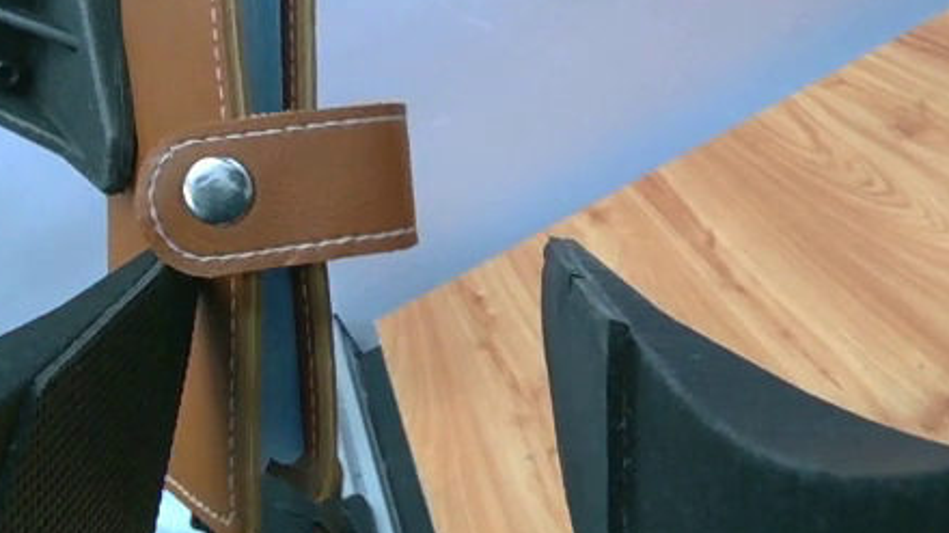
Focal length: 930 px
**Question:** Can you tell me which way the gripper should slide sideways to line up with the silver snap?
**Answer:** Left.

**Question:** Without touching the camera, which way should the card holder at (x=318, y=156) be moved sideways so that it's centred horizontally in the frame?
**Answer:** Right.

